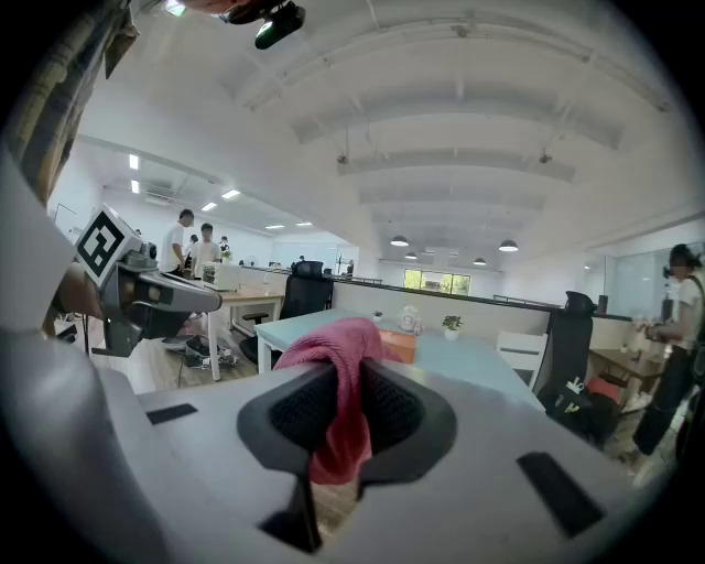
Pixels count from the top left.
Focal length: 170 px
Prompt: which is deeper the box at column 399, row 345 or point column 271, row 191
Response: point column 271, row 191

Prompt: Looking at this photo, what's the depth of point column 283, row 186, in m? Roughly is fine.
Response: roughly 2.9 metres

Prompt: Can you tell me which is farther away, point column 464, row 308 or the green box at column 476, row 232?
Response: I can't see the green box here.

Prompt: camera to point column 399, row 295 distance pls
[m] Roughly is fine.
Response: roughly 1.2 metres

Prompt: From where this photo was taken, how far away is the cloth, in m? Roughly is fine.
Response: roughly 0.1 metres

